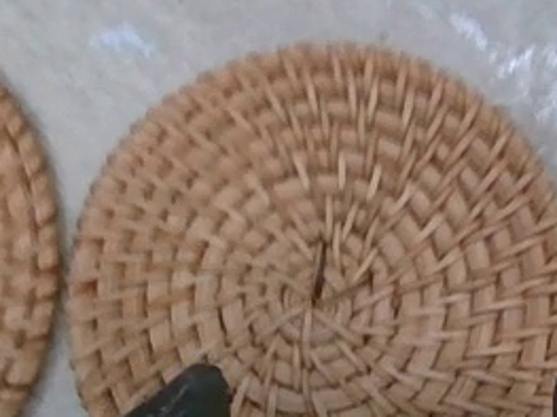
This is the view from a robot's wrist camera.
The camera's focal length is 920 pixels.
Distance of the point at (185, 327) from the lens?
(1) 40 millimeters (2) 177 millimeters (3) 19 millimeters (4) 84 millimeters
2
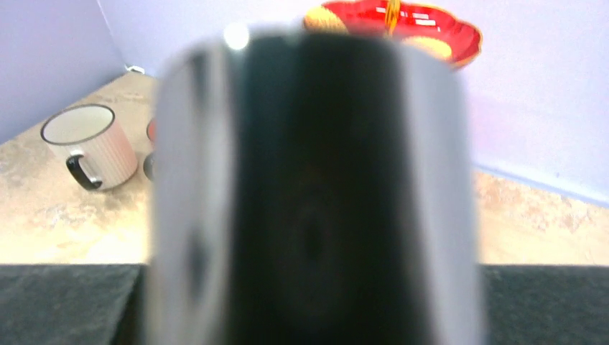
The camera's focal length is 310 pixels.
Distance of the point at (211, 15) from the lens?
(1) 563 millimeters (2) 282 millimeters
1
